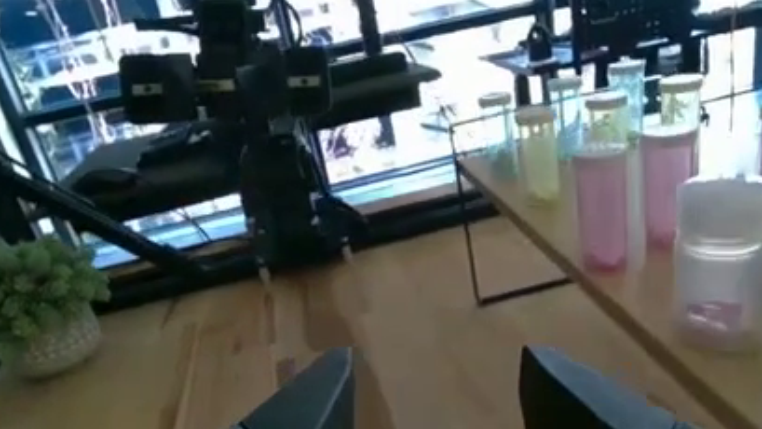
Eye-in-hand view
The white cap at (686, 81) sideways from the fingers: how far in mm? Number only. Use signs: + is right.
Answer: 178
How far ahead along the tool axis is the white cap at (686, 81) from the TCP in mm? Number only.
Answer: 307
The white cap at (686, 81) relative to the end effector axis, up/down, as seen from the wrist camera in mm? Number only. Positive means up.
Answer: 31
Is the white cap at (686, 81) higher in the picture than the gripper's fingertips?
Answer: yes
